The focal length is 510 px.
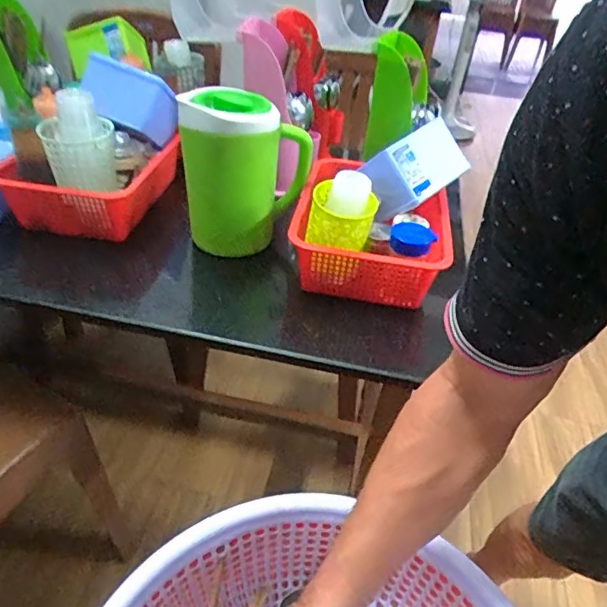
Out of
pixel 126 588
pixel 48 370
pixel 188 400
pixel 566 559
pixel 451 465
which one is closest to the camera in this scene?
pixel 451 465

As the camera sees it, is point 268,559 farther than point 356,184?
No

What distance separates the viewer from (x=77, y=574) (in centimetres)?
105.5

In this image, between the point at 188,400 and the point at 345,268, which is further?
the point at 188,400

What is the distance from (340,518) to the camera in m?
0.553

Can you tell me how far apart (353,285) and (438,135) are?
0.254 meters

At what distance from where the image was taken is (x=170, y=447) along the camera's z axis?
47.57 inches

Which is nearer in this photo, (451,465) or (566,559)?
(451,465)

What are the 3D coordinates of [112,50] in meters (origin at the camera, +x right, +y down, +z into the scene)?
(-0.384, -0.508, 1.022)

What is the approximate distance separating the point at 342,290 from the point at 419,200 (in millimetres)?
165

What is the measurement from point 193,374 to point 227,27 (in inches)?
29.41

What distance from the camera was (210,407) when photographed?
48.75 inches

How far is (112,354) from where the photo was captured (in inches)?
43.11

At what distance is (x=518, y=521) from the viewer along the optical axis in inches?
33.49

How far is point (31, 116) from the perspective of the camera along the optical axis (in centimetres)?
70.4

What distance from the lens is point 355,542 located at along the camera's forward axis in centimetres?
40.7

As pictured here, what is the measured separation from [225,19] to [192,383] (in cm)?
78.6

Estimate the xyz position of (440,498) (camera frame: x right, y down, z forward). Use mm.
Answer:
(109, 154, 404)

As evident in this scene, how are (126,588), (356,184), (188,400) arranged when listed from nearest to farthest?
1. (126,588)
2. (356,184)
3. (188,400)

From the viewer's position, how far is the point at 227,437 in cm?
125.7

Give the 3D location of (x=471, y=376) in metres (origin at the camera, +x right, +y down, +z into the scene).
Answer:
(0.131, 0.057, 0.398)

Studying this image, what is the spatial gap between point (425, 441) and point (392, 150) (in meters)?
0.432

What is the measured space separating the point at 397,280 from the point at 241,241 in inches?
9.50
